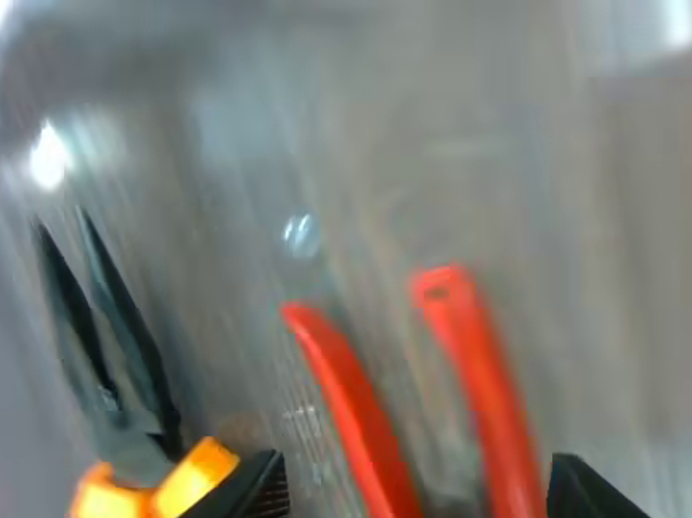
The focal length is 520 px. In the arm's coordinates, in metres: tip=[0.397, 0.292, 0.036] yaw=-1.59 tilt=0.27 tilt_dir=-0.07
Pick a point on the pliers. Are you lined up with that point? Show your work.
Pliers: at (447, 299)
Where the gripper would land: (417, 390)
Gap right in the picture ≈ 0.007 m
Gap up in the picture ≈ 0.026 m
Picture right, in the arm's axes = (cos(yaw), sin(yaw)) = (cos(-1.59), sin(-1.59)) = (-0.019, -1.000)
Picture up, in the arm's axes = (-sin(yaw), cos(yaw)) = (1.000, -0.019)
Move = gap right × picture right + gap up × picture up = 0.007 × (-0.019, -1.000) + 0.026 × (1.000, -0.019) = (0.026, -0.007) m
Target = tip + move = (0.397, 0.292) + (0.026, -0.007) = (0.423, 0.285) m
Distance to move = √(0.026² + (-0.007)²) = 0.027 m
Lined up (within 0.02 m)? 0.027 ≥ 0.02, so no
